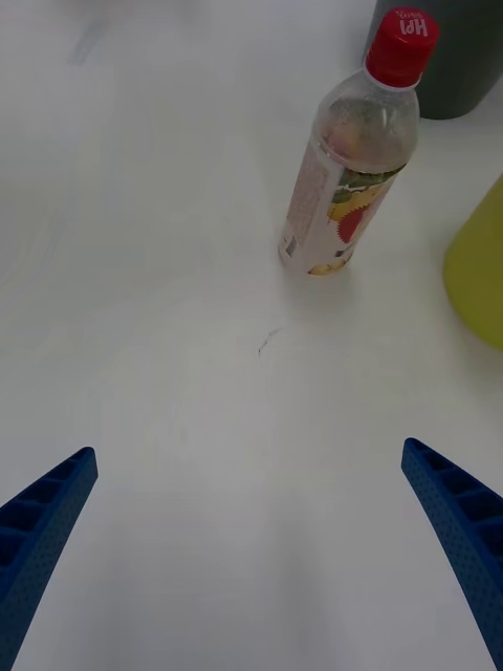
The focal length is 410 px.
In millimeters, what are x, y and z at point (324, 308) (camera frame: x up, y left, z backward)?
(27, -70, -374)

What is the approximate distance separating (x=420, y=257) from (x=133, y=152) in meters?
0.305

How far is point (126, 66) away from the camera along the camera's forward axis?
0.454m

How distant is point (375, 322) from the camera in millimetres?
376

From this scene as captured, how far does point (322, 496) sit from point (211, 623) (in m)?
0.116

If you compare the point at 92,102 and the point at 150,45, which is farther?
the point at 150,45

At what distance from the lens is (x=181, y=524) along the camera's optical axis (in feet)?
0.963

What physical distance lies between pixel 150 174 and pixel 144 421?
0.242m

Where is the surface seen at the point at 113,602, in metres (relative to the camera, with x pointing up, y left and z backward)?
(-0.175, 0.088, -0.270)

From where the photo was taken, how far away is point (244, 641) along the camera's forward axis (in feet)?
0.897

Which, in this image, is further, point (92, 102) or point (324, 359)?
point (92, 102)

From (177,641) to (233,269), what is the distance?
285 millimetres

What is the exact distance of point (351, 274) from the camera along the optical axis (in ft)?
1.283

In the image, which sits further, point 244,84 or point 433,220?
point 244,84

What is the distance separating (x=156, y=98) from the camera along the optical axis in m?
0.441

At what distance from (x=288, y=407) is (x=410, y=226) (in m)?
0.230

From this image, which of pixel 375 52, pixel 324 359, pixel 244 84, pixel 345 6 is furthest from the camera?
pixel 345 6

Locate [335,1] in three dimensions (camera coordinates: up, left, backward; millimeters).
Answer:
(451, -119, -544)

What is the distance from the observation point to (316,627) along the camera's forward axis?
28.3 centimetres

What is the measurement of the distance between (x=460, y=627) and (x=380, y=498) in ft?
0.333

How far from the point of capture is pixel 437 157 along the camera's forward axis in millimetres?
457

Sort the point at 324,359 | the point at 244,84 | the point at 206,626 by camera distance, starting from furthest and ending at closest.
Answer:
the point at 244,84 → the point at 324,359 → the point at 206,626

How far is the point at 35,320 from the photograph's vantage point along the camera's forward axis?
334 millimetres
